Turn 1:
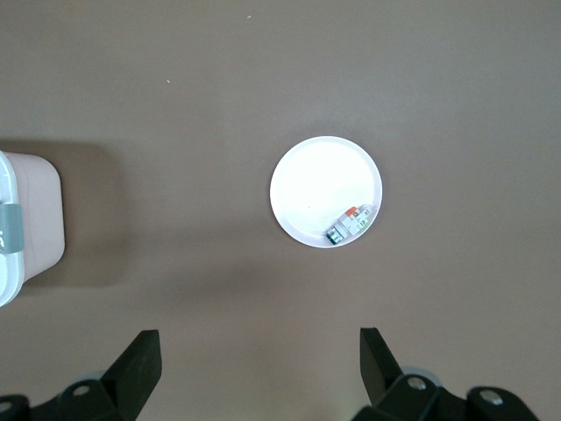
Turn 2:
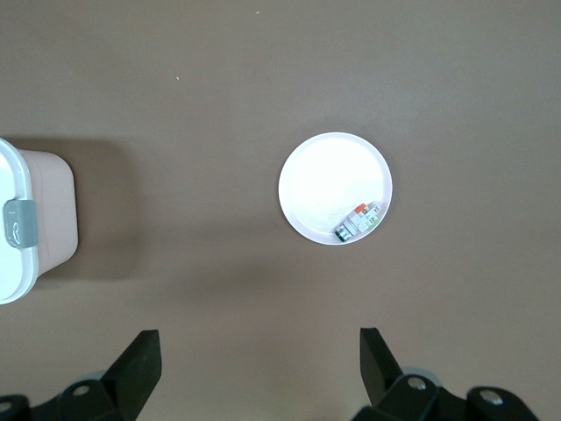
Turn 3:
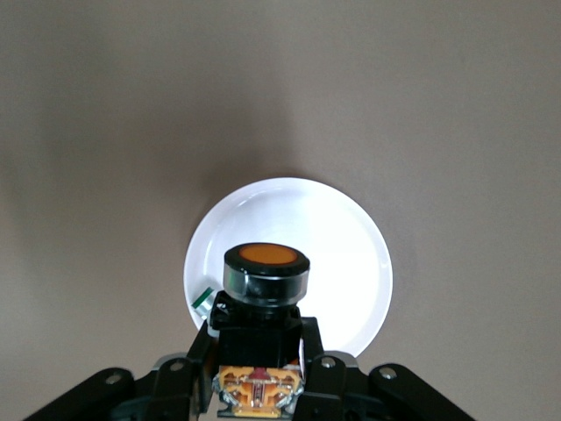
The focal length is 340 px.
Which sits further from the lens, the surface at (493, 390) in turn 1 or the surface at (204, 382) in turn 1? The surface at (204, 382) in turn 1.
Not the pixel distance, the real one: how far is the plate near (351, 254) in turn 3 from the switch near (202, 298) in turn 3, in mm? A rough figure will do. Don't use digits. One hundred thirty-eight millimetres.
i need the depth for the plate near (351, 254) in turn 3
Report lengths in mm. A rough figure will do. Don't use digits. Three hundred seven millimetres.
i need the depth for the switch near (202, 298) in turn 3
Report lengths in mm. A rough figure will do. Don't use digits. Two hundred ninety-seven millimetres.
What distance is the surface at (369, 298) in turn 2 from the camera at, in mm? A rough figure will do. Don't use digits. Five hundred ninety-three millimetres.
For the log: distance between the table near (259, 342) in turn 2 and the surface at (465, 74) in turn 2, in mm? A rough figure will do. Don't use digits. Five hundred sixty-nine millimetres.
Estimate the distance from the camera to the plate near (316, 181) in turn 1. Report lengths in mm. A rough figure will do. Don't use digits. Five hundred seventy-one millimetres.
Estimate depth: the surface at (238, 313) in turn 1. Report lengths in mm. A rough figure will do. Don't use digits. Six hundred seven millimetres.
